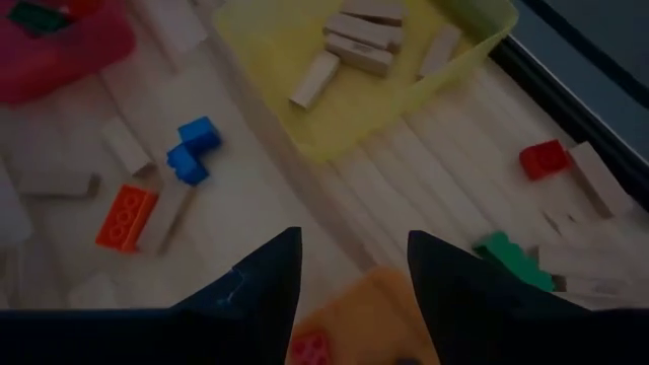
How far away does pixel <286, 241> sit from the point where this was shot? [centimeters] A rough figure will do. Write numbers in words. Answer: Nine centimetres
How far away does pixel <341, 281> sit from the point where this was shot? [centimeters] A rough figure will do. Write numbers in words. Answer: Thirty-two centimetres
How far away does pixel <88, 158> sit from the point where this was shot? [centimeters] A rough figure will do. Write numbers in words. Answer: Thirty-six centimetres
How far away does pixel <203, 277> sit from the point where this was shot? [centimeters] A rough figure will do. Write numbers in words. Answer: Thirty-two centimetres
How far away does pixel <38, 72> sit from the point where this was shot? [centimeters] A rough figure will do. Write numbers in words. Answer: Thirty-six centimetres
